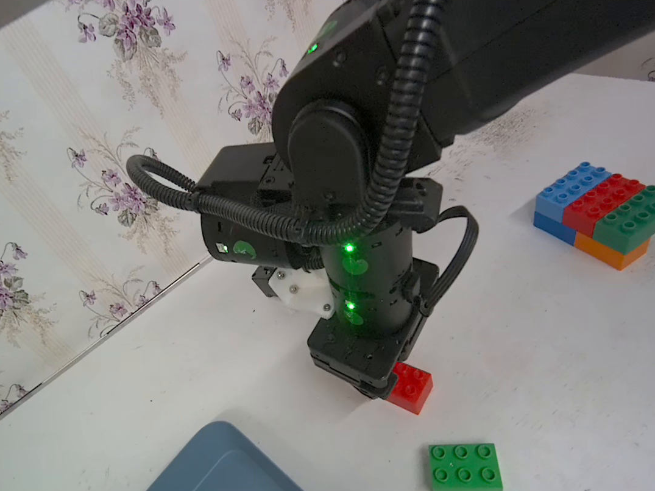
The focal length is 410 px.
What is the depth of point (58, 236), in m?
0.55
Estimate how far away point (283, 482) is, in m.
0.35
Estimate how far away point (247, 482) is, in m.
0.38
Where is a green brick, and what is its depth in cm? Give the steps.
Location: (467, 471)
Opposite edges: (429, 470), (499, 470)
Size in the image = 499 - 429 = 70 px
Actual size ≈ 4.9 cm
Depth = focal length * actual size / size in the image = 410 * 4.9 / 70 = 28.7 cm
